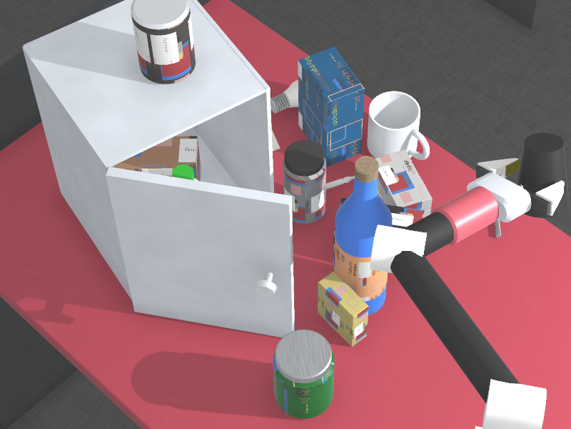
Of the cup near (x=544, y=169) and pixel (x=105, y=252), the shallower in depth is the cup near (x=544, y=169).
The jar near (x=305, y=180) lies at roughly one hundred eighty-three centimetres from the camera.
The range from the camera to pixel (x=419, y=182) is one hundred eighty-seven centimetres.
